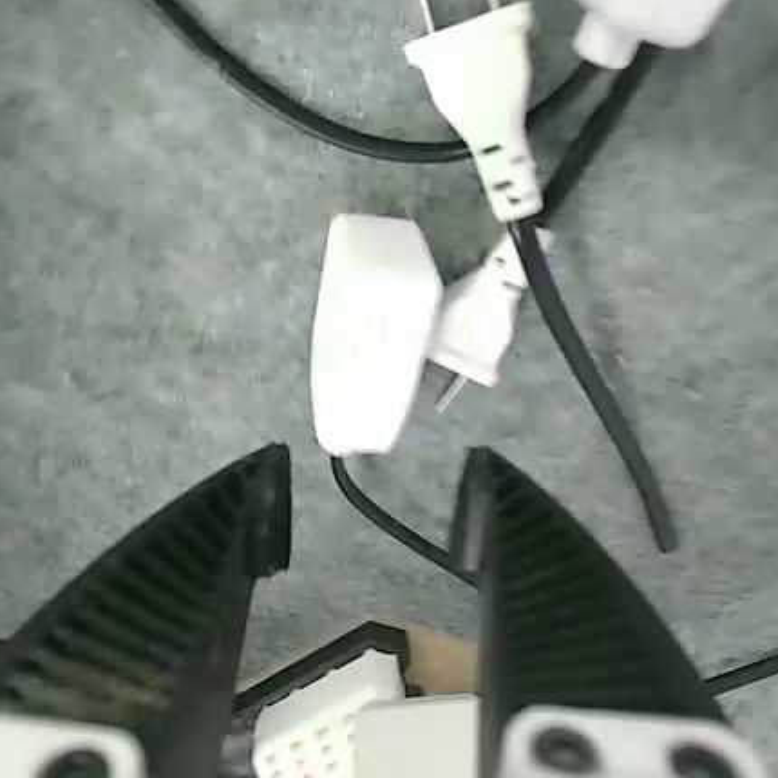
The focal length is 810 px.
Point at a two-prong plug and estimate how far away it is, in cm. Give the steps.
Position in the image: (465, 55)
Opposite edges: (425, 80), (530, 74)
Apparent size = sqrt((530 - 425)**2 + (80 - 74)**2) = 105 px
Real size ~ 2.0 cm
Depth = focal length * real size / apparent size = 810 * 2.0 / 105 = 15.4 cm
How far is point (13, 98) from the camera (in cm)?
17.3
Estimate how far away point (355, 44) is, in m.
0.17
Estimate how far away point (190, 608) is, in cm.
9.2
